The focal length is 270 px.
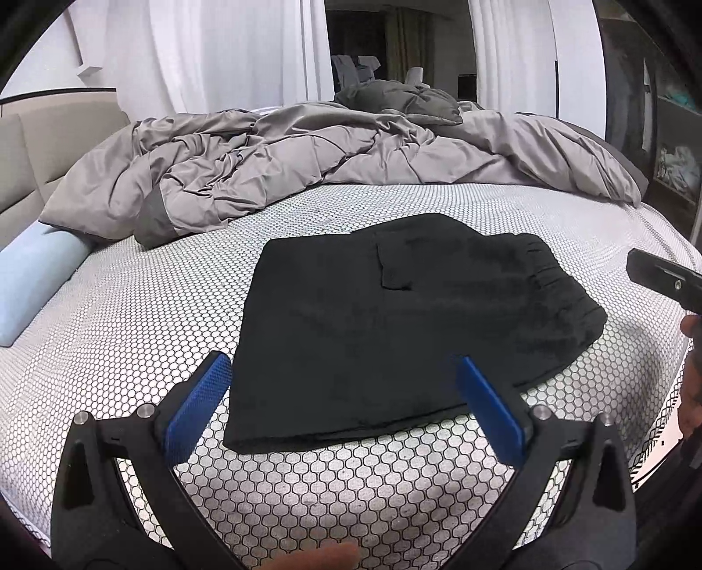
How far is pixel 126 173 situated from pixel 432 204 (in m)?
0.911

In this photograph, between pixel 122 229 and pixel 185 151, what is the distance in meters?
0.316

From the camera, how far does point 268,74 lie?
64.07 inches

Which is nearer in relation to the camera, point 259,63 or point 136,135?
point 136,135

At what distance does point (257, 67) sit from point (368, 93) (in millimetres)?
1468

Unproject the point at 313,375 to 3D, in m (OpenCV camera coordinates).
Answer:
(-0.024, 0.083, 0.219)

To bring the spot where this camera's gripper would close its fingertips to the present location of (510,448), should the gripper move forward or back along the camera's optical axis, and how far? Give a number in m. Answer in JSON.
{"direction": "back", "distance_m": 0.074}

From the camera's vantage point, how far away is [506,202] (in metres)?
0.558

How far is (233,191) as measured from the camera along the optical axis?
0.630 meters

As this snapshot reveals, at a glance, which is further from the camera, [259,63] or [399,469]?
[259,63]

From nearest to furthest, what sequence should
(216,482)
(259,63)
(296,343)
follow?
(216,482) < (296,343) < (259,63)

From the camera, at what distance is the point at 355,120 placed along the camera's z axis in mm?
719

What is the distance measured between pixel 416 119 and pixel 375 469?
84.8cm

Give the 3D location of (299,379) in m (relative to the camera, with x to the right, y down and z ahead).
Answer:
(-0.036, 0.087, 0.216)

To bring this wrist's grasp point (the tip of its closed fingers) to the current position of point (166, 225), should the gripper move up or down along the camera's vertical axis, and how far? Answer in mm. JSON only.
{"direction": "up", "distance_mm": 157}

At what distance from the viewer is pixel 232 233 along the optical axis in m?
0.572

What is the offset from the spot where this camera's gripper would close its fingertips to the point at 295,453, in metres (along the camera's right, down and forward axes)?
(-0.037, 0.105, 0.049)

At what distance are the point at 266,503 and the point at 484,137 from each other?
0.882 metres

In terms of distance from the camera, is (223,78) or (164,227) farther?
(223,78)

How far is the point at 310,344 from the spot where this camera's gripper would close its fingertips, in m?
0.122

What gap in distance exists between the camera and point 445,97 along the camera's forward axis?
765mm

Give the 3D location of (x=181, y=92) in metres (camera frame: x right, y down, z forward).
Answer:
(-1.330, -1.530, 1.542)

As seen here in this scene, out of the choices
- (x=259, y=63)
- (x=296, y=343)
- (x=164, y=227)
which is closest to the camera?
(x=296, y=343)

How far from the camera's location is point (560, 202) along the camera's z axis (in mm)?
550

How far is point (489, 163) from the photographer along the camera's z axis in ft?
2.081

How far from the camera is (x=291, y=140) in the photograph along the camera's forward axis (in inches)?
28.17

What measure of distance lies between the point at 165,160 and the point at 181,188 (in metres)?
0.179
